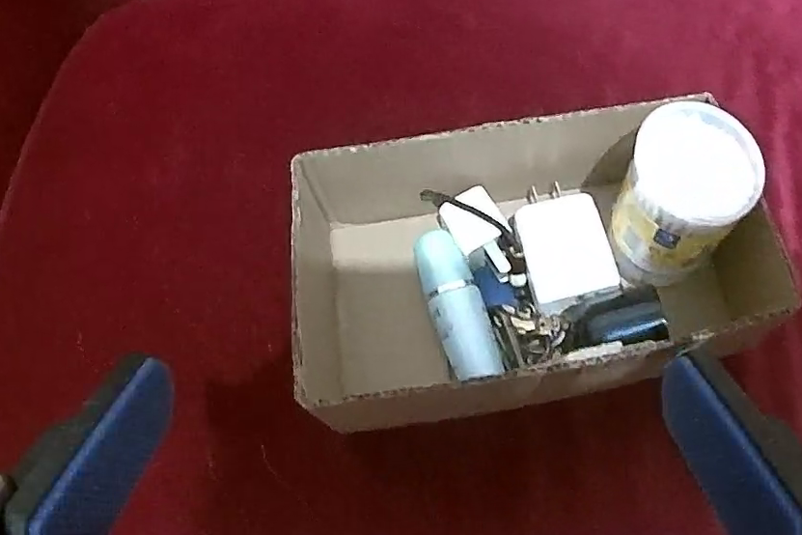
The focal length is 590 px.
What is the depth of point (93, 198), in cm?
37.2
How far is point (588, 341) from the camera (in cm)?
25.5
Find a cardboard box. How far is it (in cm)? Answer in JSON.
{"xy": [372, 365], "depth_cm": 28.9}
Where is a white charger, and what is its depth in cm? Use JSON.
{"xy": [565, 243], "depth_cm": 28.6}
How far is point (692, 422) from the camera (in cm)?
10.0
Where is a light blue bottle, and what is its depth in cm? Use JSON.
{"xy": [457, 309], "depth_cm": 27.6}
